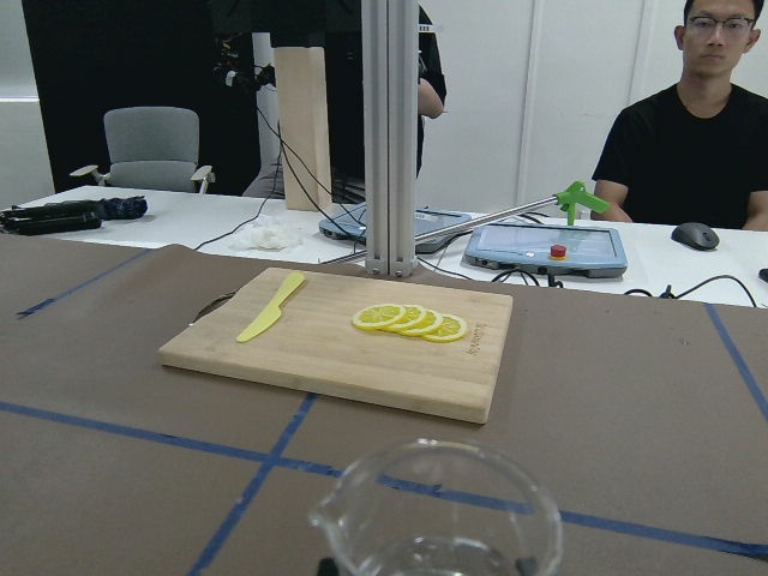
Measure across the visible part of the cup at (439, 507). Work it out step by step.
Real size ≈ 16.7 cm
Edge pixels: (316, 507), (556, 507)
Size in the image = 556 − 316 = 240 px
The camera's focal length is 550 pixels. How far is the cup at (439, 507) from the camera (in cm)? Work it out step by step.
Distance from the camera = focal length × real size ÷ size in the image = 550 × 16.7 ÷ 240 = 38.3 cm
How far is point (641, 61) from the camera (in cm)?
224.2
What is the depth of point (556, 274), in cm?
101.4
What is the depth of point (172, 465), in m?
0.430
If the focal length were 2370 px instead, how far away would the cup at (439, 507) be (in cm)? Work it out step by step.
Distance from the camera = focal length × real size ÷ size in the image = 2370 × 16.7 ÷ 240 = 164.9 cm
